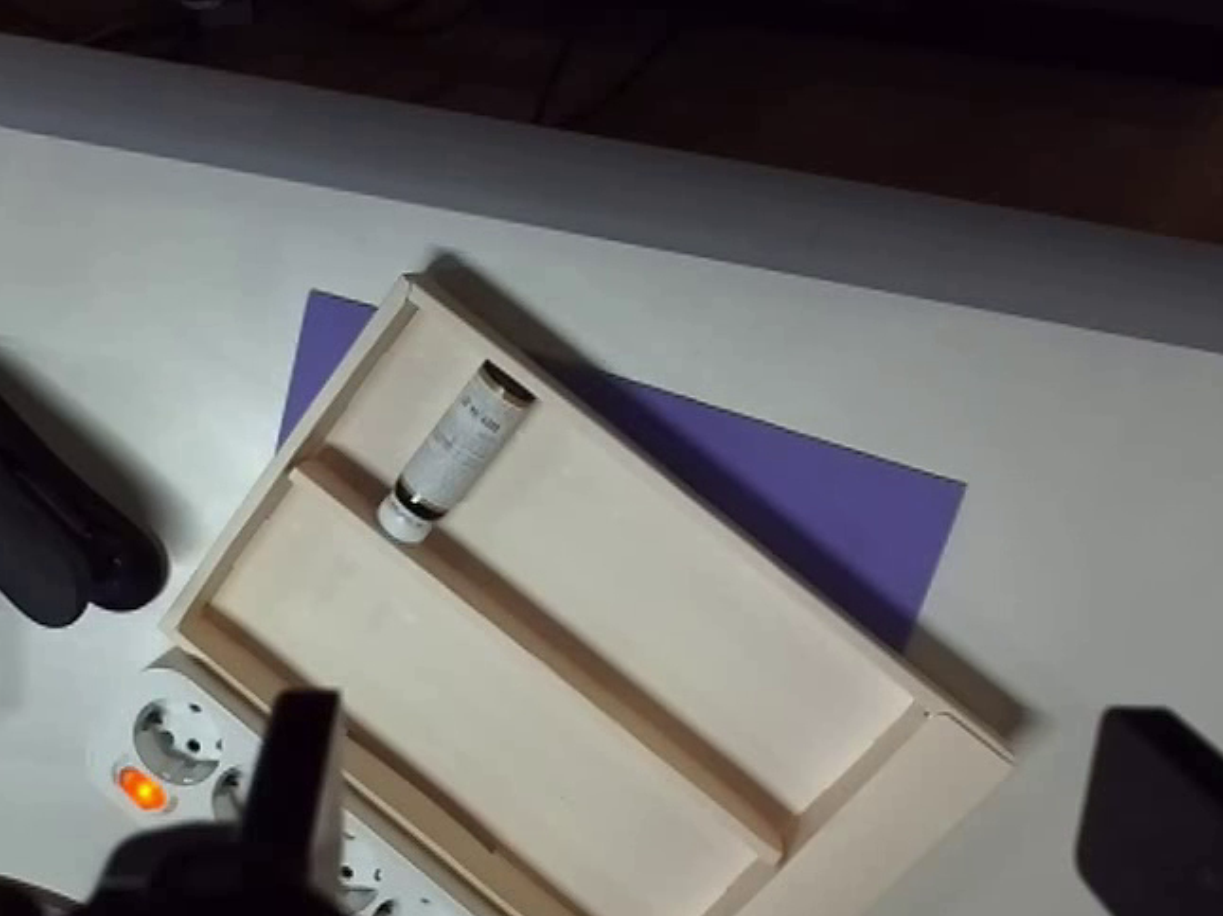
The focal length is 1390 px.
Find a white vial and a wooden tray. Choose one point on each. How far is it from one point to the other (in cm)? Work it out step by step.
White vial: at (483, 417), depth ≈ 51.1 cm
Wooden tray: at (669, 761), depth ≈ 54.4 cm
Difference across the image ≈ 15.0 cm
Depth difference = 54.4 − 51.1 = 3.3 cm
Distance = √(difference across the image² + depth difference²) = √(15.0² + 3.3²) = 15.4 cm
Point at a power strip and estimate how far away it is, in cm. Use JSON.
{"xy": [173, 752], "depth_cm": 58.7}
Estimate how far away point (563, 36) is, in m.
1.269
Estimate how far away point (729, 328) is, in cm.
50.5
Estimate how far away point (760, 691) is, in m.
0.537
